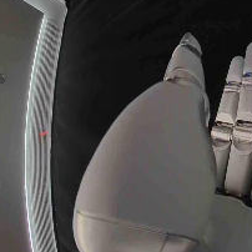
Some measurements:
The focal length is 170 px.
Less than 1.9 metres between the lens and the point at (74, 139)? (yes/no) yes
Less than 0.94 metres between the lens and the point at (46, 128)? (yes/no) no
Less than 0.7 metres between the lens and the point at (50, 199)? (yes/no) no
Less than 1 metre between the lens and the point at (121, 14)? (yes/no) yes
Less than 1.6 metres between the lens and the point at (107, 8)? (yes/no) yes
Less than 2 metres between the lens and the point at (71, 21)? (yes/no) yes
